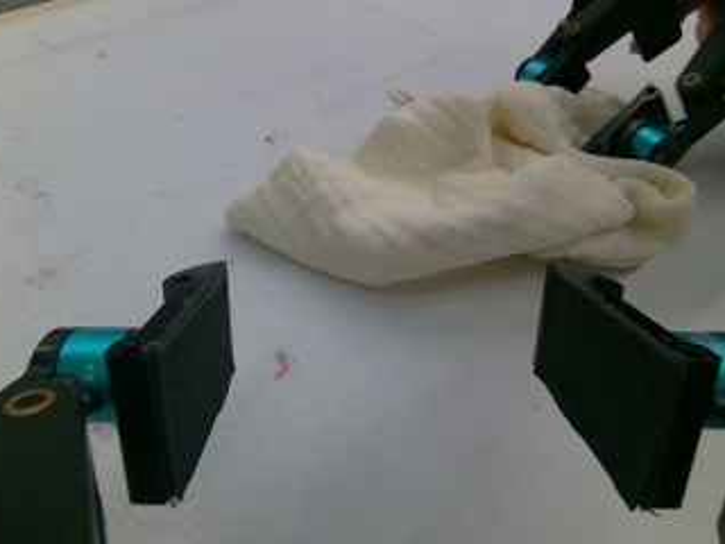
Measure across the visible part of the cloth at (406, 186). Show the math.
Real size ≈ 16.8 cm
Edges: (240, 199), (667, 167)
Size in the image = √((667 − 240)² + (199 − 167)²) = 428 px
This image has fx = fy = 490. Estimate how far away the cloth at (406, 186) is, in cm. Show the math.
Depth = focal length × real size / size in the image = 490 × 16.8 / 428 = 19.2 cm
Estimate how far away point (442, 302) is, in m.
0.193
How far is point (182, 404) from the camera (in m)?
0.078
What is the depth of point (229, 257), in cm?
20.7
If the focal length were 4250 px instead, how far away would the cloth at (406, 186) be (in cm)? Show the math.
Depth = focal length × real size / size in the image = 4250 × 16.8 / 428 = 166.8 cm
